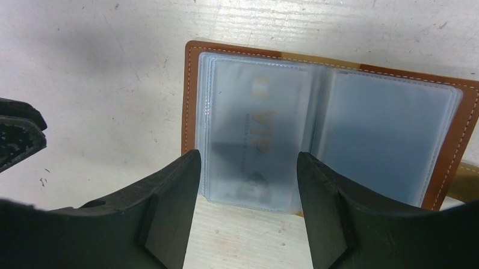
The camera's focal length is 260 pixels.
### If the gripper must avoid moving toward the brown leather wallet located at (475, 89), should it shift right or left in the camera image?
left

### Is a left pan the correct fix for the brown leather wallet located at (475, 89) being off-centre?
no

